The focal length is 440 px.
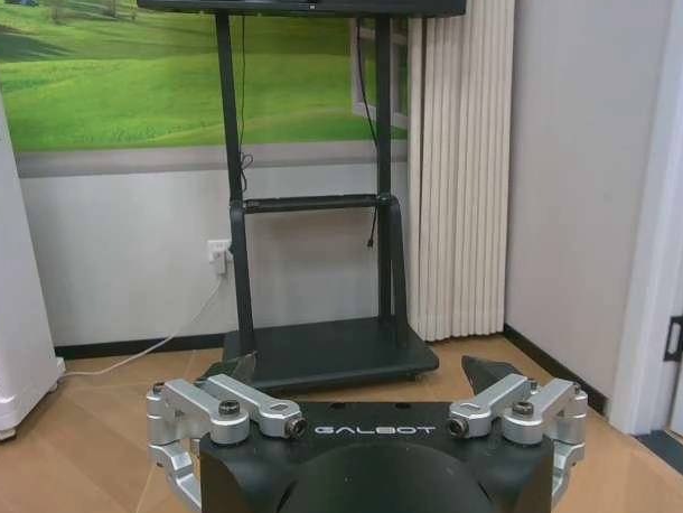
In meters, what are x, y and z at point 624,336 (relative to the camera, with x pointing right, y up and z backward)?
(0.749, -0.213, -1.157)

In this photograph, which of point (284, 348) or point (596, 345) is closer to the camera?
point (596, 345)

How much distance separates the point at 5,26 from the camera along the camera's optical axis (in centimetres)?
138.8

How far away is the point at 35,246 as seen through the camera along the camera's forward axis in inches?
61.00

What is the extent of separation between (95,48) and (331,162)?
0.870 metres

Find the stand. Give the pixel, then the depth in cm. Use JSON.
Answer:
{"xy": [317, 354], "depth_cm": 148.1}

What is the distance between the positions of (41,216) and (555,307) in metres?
1.799

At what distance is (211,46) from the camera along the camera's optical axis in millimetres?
1493

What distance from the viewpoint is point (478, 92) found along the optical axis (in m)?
1.519

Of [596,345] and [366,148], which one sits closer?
[596,345]

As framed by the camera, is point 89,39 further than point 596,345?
Yes

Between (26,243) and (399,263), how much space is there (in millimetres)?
1147

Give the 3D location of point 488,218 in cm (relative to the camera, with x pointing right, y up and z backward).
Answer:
(54.3, 13.8, -162.7)

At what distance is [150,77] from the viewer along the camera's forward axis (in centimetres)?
148.6

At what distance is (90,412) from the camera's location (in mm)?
1326

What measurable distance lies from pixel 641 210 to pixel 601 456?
2.051 feet

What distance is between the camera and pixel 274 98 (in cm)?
156.2

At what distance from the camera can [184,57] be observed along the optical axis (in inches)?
58.55
